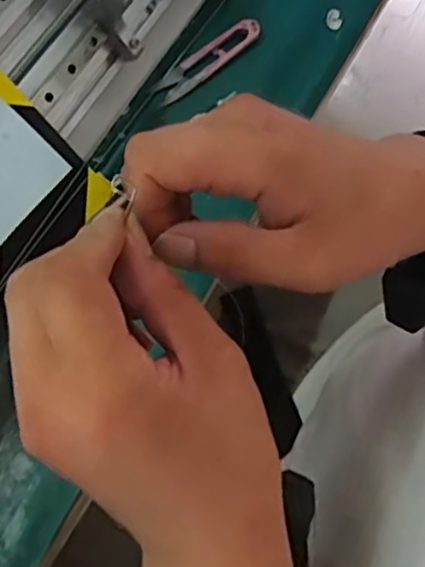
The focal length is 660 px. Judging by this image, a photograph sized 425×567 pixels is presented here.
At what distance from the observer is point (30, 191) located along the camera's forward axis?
14.08 inches

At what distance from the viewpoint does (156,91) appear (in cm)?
48.0

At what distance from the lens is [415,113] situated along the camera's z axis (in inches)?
61.89

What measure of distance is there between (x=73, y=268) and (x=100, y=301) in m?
0.015

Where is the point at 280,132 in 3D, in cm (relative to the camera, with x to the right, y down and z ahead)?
(2.8, -6.2, 26.4)

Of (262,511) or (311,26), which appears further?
(311,26)

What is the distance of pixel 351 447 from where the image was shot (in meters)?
0.398

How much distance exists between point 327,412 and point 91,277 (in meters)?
0.286

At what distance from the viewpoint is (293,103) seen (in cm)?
49.7

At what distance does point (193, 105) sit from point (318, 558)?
0.304 meters

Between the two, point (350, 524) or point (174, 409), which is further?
point (350, 524)

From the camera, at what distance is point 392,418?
37.5cm

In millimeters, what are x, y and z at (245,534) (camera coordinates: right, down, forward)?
(12, 95, 264)

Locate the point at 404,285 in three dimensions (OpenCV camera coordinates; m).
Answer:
(0.100, 0.000, 0.347)

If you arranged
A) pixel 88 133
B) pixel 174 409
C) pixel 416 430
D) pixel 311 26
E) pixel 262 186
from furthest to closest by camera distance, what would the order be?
pixel 311 26 > pixel 88 133 > pixel 416 430 > pixel 262 186 > pixel 174 409

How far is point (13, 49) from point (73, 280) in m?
0.266

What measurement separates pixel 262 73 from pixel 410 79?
1.189 metres

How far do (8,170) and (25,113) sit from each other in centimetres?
3.3

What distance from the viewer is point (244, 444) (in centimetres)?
26.3

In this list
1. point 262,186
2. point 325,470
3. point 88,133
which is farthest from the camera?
point 88,133

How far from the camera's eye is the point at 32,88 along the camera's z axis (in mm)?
428

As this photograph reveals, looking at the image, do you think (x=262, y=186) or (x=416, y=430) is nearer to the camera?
(x=262, y=186)

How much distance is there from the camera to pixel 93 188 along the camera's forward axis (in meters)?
0.373
